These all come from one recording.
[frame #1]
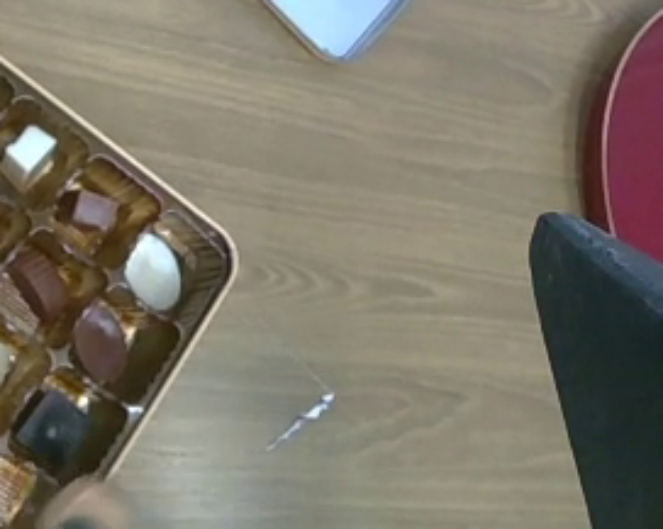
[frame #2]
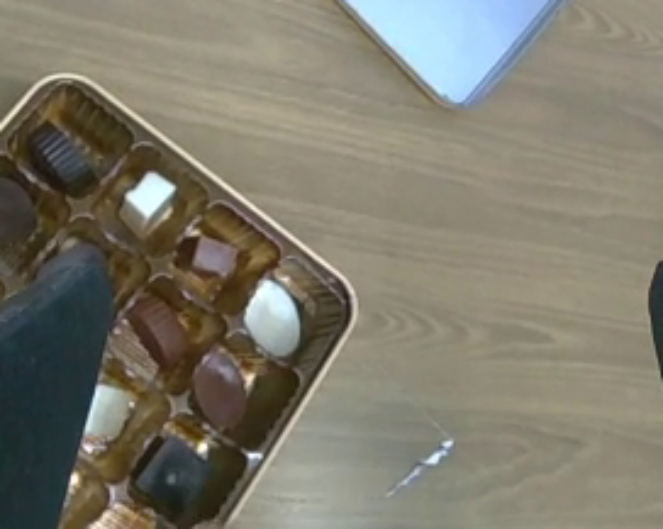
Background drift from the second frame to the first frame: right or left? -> left
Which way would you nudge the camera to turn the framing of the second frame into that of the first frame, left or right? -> right
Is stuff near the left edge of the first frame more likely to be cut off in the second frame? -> no
